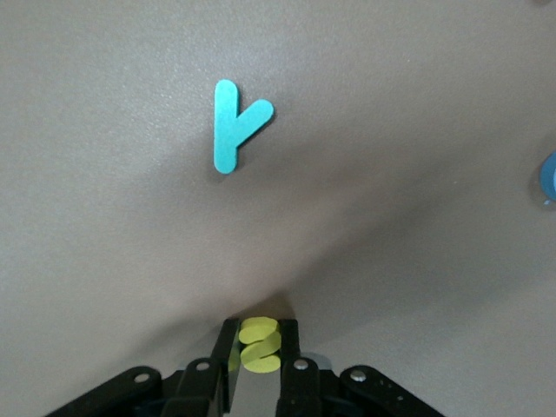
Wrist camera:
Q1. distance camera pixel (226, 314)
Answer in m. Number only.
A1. 0.157

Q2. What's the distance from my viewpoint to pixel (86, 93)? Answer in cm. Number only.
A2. 13.3

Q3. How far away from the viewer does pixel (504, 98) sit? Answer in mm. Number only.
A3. 138

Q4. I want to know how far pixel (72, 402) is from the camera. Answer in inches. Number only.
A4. 3.8

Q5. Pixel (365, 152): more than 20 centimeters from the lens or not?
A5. No

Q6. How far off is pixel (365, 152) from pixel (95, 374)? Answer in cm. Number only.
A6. 16.5

